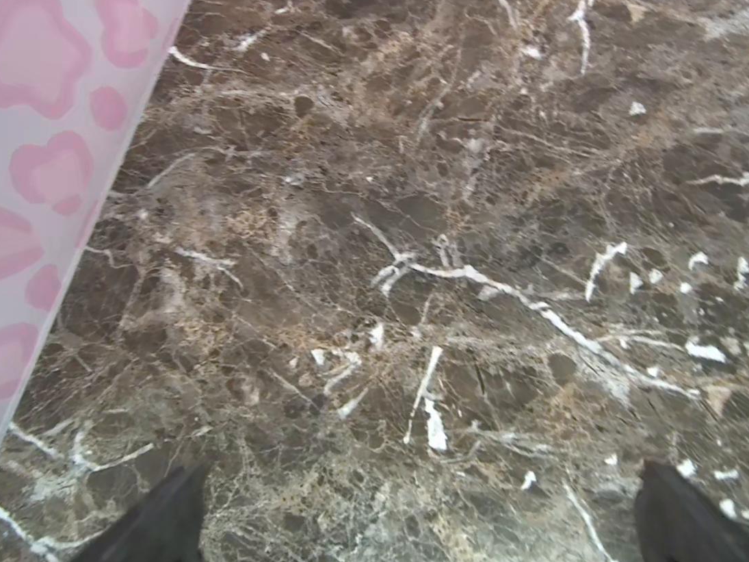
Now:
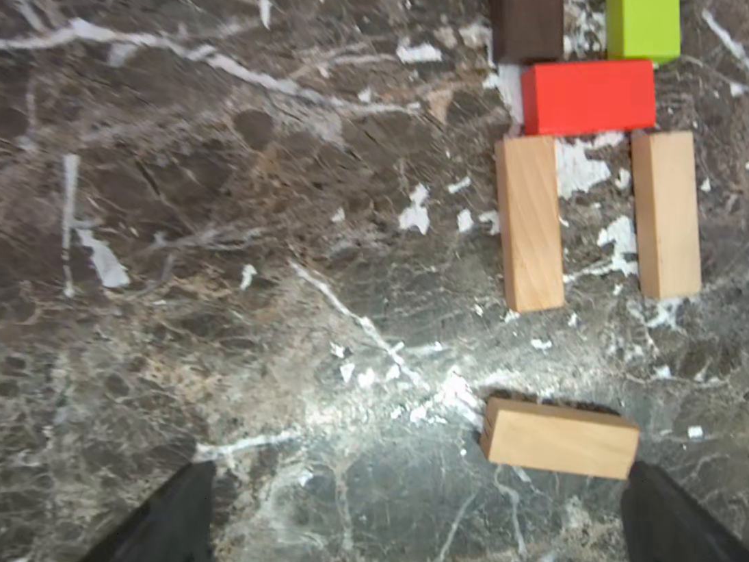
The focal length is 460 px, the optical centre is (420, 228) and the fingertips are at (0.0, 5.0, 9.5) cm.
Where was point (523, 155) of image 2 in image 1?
out of view
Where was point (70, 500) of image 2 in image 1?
out of view
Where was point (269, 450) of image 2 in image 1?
out of view
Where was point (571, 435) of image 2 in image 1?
out of view
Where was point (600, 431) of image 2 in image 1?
out of view
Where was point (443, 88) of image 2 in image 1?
[722, 385]
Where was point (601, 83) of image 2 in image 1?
out of view
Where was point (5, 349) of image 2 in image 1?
[356, 463]
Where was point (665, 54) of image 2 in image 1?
out of view
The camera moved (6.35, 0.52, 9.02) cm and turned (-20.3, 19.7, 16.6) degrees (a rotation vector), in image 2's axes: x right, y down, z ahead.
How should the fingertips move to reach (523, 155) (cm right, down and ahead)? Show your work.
In image 1: out of view, so can't triangulate
Estimated depth ≈ 21.0 cm
Right of the camera ≈ 4.7 cm
Down from the camera ≈ -3.1 cm
Offset = (right, down, depth) - fingertips = (4.7, -3.1, 21.0) - (0.0, 5.0, 9.5) = (4.7, -8.1, 11.5) cm
If I closed now, would that point be between the fingertips? no
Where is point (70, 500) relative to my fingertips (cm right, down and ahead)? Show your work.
In image 1: out of view, so can't triangulate
Estimated depth ≈ 19.7 cm
Right of the camera ≈ -15.0 cm
Down from the camera ≈ 10.9 cm
Offset = (right, down, depth) - fingertips = (-15.0, 10.9, 19.7) - (0.0, 5.0, 9.5) = (-15.0, 5.9, 10.2) cm
If I closed now, would that point be between the fingertips? no
